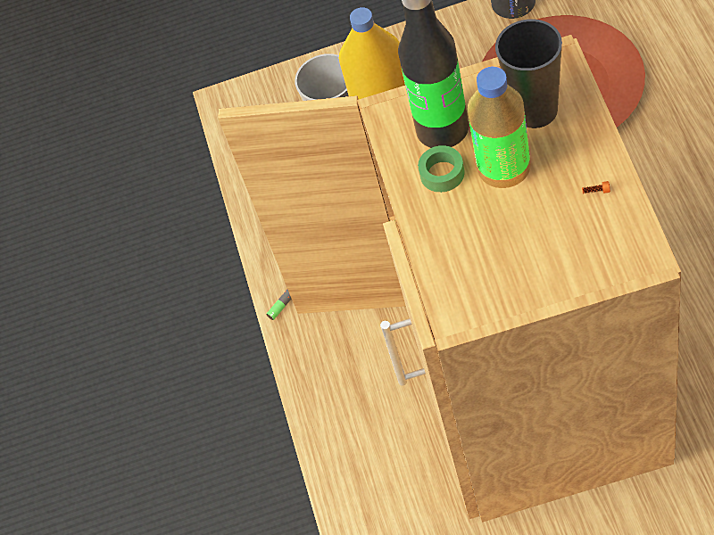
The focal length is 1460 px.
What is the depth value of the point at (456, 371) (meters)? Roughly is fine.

1.5

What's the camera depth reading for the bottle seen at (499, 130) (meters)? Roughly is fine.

1.5

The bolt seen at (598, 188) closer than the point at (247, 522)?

yes

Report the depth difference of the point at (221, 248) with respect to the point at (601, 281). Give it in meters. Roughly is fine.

1.8

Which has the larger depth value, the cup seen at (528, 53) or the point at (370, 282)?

point at (370, 282)

